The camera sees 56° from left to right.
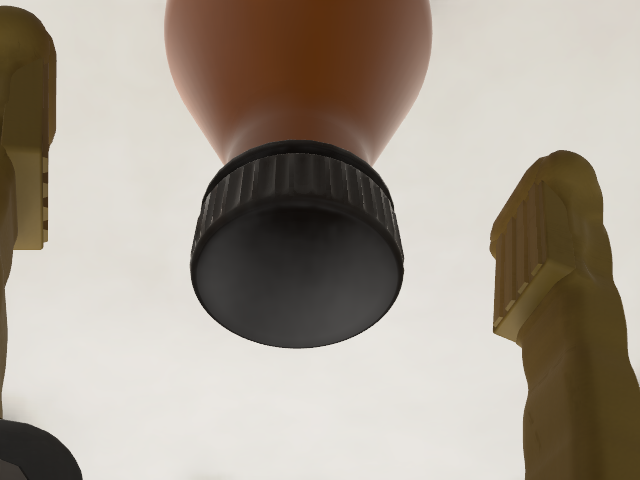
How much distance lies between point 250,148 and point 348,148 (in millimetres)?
16

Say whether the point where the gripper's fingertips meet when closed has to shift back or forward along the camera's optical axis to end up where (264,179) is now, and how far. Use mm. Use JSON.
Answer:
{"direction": "back", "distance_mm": 50}

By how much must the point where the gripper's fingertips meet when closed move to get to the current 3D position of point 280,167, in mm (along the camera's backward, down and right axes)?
(49, 12, -1)

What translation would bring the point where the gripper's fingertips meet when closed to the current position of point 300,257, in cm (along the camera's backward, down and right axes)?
(4.8, 2.5, 0.2)

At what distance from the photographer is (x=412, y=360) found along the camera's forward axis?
16.74 inches

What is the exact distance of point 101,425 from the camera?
470 mm

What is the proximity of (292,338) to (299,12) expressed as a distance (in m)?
0.061

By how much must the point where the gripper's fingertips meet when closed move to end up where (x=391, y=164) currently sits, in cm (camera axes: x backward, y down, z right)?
(-18.2, -1.7, 4.2)

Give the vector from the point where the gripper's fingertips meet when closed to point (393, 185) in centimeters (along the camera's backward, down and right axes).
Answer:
(-19.1, -0.7, 4.4)

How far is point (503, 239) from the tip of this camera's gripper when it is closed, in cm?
5.2

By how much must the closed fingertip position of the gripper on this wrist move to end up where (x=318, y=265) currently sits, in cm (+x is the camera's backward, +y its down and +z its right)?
(4.7, 2.6, 0.4)

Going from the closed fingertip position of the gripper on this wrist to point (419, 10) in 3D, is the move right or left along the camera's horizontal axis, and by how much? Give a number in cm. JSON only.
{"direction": "right", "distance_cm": 2.7}

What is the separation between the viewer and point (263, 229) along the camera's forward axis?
0.082 metres

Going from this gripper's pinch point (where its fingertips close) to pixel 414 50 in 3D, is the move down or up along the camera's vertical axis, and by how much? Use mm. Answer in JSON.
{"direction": "up", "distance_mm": 20}

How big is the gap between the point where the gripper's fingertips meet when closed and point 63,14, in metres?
0.182

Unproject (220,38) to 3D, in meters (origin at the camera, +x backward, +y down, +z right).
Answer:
(-0.119, -0.040, -0.020)

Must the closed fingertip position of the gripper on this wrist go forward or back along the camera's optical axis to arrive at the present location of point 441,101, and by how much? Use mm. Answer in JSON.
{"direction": "forward", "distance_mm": 159}

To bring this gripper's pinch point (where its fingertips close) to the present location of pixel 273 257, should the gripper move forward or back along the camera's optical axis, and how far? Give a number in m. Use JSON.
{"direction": "back", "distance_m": 0.048}

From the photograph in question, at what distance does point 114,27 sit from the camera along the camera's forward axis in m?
0.265

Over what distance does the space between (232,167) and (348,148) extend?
0.020 metres
